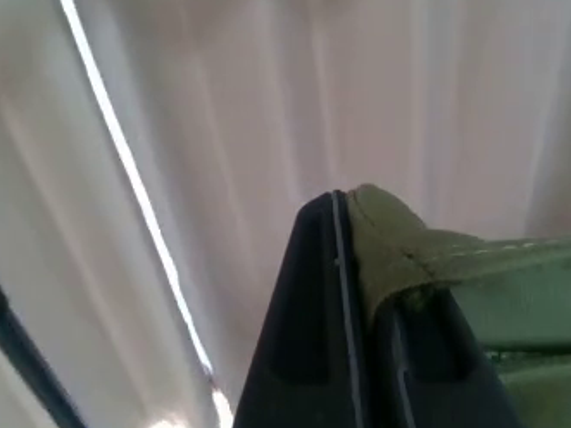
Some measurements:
(1) Tell me the distance between the camera and the spot at 204,261.
Solution: Estimated at 81.1 cm.
(2) Tell me the distance between the camera and the spot at 35,9.
Solution: Estimated at 55.6 cm.
(3) Tell me the distance between the camera and the spot at 216,9.
Solution: Estimated at 62.0 cm.
(4) Tell me the distance between the camera and the spot at 516,163.
Solution: Estimated at 86.2 cm.
(5) Tell me the distance between the camera and the spot at 94,258.
Solution: Estimated at 78.5 cm.
(6) Tell me the distance between the camera and the spot at 385,171.
Solution: Estimated at 80.7 cm.
(7) distance camera the spot at 214,261
Solution: It's roughly 82.2 cm from the lens.
